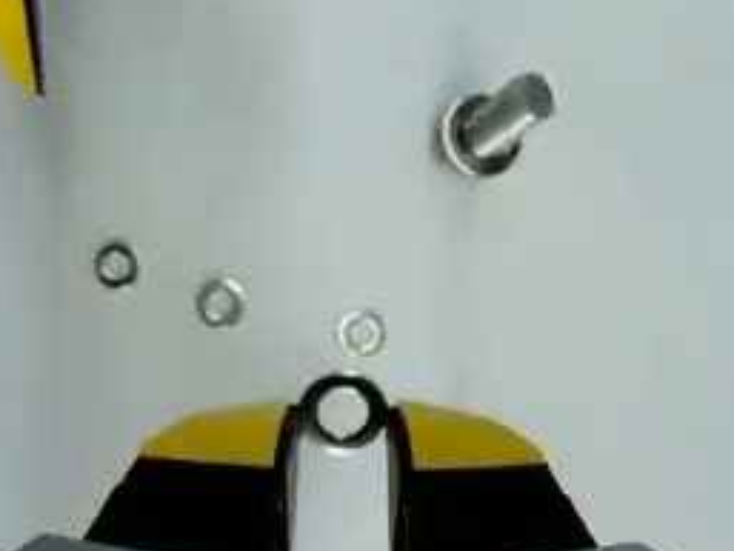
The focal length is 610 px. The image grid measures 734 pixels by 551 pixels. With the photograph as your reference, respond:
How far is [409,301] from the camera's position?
0.825 ft

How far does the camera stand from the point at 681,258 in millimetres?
280

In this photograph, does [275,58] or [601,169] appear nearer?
[275,58]

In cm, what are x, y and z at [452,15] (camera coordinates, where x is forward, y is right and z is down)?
(26.3, 4.2, -11.9)

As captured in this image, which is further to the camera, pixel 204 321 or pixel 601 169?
pixel 601 169

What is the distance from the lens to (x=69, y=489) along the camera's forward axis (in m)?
0.220

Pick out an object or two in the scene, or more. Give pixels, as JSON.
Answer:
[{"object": "washer", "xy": [344, 415]}]

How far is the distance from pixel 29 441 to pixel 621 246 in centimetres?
27.5

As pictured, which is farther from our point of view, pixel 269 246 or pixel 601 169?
pixel 601 169

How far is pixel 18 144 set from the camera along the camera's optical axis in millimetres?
222

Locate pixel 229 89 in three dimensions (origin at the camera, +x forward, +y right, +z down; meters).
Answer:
(0.241, -0.057, -0.077)

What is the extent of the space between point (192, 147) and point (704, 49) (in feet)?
0.926

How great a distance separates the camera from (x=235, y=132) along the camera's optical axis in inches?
9.47

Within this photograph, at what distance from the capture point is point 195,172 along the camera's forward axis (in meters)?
0.236

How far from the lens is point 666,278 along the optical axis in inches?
10.92

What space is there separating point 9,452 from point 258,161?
0.539 ft

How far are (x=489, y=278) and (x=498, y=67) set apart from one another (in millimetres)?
97

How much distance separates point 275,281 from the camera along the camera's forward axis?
0.791 feet
